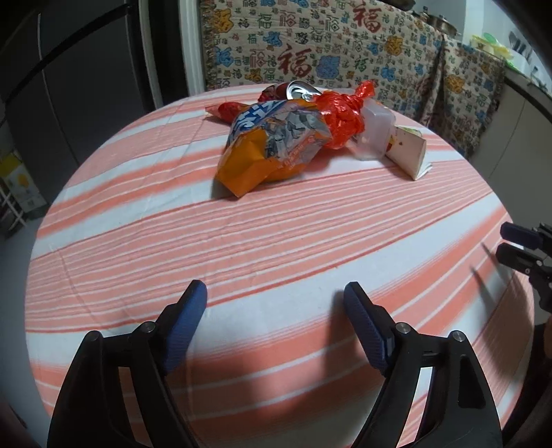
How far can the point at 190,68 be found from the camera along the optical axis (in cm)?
46.5

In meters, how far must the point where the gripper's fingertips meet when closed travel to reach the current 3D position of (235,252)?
0.032

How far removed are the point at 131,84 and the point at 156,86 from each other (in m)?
0.096

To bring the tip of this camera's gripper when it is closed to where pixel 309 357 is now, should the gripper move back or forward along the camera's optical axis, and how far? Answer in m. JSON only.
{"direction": "back", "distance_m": 0.034}

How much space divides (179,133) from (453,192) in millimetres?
355

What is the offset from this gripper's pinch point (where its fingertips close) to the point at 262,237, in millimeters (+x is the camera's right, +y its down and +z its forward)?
(-8, -28, 12)

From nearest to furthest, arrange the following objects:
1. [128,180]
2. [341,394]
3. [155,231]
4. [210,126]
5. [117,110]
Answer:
[341,394], [155,231], [128,180], [210,126], [117,110]

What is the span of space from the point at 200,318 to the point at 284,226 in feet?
0.273

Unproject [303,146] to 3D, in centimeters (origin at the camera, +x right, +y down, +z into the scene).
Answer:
(2.1, -5.9, 14.4)

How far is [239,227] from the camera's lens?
0.482 feet

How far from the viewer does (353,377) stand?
0.290 feet

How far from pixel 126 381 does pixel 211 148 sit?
0.726 ft

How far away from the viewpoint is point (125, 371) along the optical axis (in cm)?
8.0

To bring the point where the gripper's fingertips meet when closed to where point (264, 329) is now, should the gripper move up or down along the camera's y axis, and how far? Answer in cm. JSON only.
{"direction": "down", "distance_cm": 2.0}

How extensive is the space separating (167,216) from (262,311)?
10.2 centimetres

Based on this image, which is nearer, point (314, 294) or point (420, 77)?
point (314, 294)

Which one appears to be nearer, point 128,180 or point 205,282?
point 205,282

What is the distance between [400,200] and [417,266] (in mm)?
70

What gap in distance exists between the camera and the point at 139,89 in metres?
0.469

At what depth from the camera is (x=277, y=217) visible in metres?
0.154

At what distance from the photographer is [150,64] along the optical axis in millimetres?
410

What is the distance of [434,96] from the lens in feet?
1.934

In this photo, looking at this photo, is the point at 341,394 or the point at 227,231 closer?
the point at 341,394

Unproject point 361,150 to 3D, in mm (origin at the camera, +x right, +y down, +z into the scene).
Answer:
(92, -82, 200)

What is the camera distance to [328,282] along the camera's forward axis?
4.89 inches

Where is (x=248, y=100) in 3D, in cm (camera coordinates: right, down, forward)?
(-4.2, -21.4, 30.8)

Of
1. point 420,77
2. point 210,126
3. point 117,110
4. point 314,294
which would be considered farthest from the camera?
point 420,77
